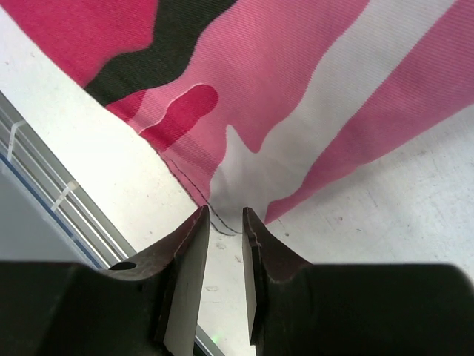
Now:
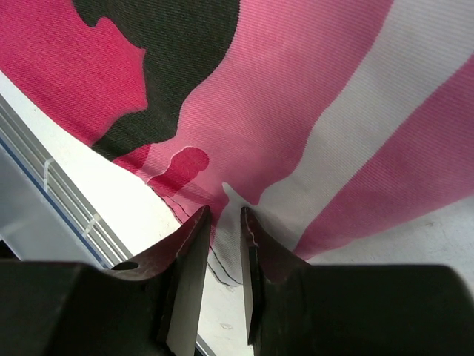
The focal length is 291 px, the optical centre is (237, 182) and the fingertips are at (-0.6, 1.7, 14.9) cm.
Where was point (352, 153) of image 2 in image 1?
[364, 78]
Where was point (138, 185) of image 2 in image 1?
[129, 136]
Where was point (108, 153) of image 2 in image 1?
[101, 98]
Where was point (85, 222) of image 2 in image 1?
[56, 192]
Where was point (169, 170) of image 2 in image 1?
[164, 121]
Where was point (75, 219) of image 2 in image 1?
[44, 190]
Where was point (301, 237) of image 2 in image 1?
[306, 175]
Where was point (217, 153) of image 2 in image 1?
[227, 91]
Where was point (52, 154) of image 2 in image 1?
[24, 115]
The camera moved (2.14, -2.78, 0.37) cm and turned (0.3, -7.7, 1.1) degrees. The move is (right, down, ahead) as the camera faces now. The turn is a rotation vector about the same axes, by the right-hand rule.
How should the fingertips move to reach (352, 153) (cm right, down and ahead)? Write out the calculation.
Same point in image 1: (364, 78)
Lens distortion: small
With the camera's turn undone = (364, 78) rotated by (-0.3, 7.7, -1.1) degrees = (411, 69)
Disparity in y = 69 − 153 = -84 px
Pixels from centre = 69 − 182 = -113 px
Depth = (focal length × move down − pixels from centre × move ahead) ÷ disparity = (291 × (-2.78) − (-113) × 0.37) ÷ (-84) = (-808.98 − (-41.81)) ÷ (-84) = -767.17 ÷ (-84) = 9.1 cm
Right of the camera = (x − centre x) × depth ÷ focal length = (352 − 237) × 9.1 ÷ 291 = 3.6 cm
Down from the camera = (y − centre y) × depth ÷ focal length = (153 − 182) × 9.1 ÷ 291 = -0.9 cm
Offset = (right, down, depth) − fingertips = (3.6, -0.9, 9.1) − (-0.6, 1.7, 14.9) = (4.2, -2.6, -5.8) cm
Is that point where the fingertips would close? no
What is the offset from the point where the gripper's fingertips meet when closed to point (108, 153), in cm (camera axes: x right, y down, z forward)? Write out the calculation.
Same point in image 1: (101, 98)
Lens distortion: small
With the camera's turn undone = (101, 98) rotated by (-0.3, 7.7, -1.1) degrees = (145, 106)
Disparity in y = 106 − 153 = -47 px
Pixels from centre = 106 − 182 = -76 px
Depth = (focal length × move down − pixels from centre × move ahead) ÷ disparity = (291 × (-2.78) − (-76) × 0.37) ÷ (-47) = (-808.98 − (-28.12)) ÷ (-47) = -780.86 ÷ (-47) = 16.6 cm
Right of the camera = (x − centre x) × depth ÷ focal length = (108 − 237) × 16.6 ÷ 291 = -7.4 cm
Down from the camera = (y − centre y) × depth ÷ focal length = (153 − 182) × 16.6 ÷ 291 = -1.7 cm
Offset = (right, down, depth) − fingertips = (-7.4, -1.7, 16.6) − (-0.6, 1.7, 14.9) = (-6.8, -3.4, 1.7) cm
Is that point where the fingertips would close? no
